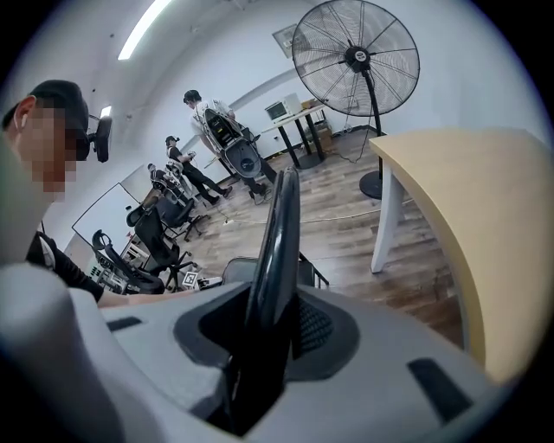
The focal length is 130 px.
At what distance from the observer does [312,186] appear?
1491mm

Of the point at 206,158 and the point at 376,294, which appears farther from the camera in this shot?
the point at 206,158

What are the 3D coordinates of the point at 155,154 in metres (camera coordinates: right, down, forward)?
(-3.613, -2.116, 3.047)

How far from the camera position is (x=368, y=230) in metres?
0.831

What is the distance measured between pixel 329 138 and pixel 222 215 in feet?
7.901

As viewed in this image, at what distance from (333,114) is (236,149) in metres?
2.050

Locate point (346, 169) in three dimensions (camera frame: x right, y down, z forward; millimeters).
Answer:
(938, -638, 1396)

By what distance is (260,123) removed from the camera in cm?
239.2

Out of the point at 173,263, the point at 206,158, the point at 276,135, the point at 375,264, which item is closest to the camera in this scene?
the point at 375,264

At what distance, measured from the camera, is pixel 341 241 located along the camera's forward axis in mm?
894

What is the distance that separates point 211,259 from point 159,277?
1476 mm

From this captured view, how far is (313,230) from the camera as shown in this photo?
1.090 metres

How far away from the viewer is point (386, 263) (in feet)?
2.065

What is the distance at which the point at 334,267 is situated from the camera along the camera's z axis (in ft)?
2.637

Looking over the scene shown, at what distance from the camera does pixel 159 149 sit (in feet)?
9.573

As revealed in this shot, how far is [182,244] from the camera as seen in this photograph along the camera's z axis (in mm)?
2345

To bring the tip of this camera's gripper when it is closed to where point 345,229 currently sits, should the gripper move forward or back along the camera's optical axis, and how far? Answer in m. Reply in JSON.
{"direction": "forward", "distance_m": 0.830}

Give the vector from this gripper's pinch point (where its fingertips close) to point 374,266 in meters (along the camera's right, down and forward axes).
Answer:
(0.586, 0.200, 0.480)

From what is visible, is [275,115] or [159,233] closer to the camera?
[159,233]

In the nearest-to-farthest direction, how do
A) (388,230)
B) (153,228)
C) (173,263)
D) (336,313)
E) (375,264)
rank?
(336,313), (388,230), (375,264), (153,228), (173,263)

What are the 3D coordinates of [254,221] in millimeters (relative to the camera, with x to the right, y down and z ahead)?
(-186, 8, 1608)

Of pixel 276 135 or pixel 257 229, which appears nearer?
pixel 257 229

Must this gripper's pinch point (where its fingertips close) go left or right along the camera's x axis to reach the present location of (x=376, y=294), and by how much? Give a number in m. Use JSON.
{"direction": "right", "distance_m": 0.617}

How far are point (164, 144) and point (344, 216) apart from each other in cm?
458.5

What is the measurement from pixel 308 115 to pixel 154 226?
237.2cm

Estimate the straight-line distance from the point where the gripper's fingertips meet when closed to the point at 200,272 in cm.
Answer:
173.1

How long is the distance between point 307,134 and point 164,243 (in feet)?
9.459
